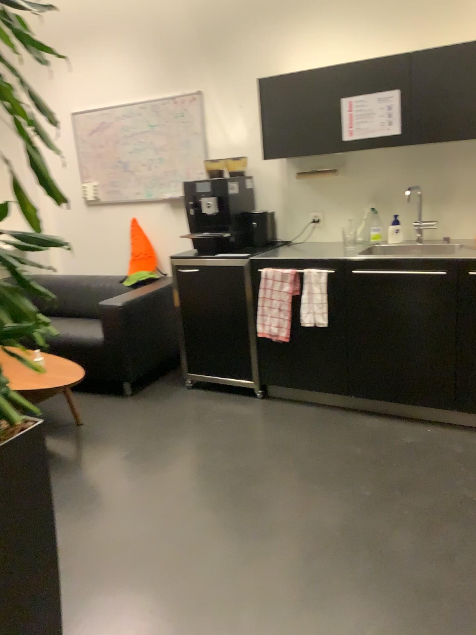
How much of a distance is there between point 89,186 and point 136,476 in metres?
2.56

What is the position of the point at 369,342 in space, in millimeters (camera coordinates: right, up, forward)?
(713, -171, 2848)

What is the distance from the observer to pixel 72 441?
291 centimetres

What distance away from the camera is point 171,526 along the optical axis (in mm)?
2156

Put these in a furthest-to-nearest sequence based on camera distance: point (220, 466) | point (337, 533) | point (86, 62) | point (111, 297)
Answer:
point (86, 62)
point (111, 297)
point (220, 466)
point (337, 533)

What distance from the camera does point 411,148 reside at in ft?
10.0

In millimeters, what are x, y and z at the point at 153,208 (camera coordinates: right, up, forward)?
(-628, 771, 3994)

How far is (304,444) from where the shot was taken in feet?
8.89

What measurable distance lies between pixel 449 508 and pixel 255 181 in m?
2.32

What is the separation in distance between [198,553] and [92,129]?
327cm

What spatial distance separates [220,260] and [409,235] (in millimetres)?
1142

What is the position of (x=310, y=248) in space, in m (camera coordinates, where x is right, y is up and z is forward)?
(0.47, 0.40, 3.38)

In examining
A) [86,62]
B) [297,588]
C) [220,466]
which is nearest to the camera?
[297,588]

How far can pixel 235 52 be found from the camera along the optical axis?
3.44 m

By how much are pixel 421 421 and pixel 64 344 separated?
233 cm

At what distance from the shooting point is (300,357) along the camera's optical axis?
10.1 feet

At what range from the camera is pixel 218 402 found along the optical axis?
3332 mm

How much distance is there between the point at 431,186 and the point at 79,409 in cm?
254

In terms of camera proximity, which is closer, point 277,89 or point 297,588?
point 297,588

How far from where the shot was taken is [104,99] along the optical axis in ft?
13.0

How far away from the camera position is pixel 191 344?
3512 mm

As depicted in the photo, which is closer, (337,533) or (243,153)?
(337,533)

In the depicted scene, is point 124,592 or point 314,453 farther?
point 314,453
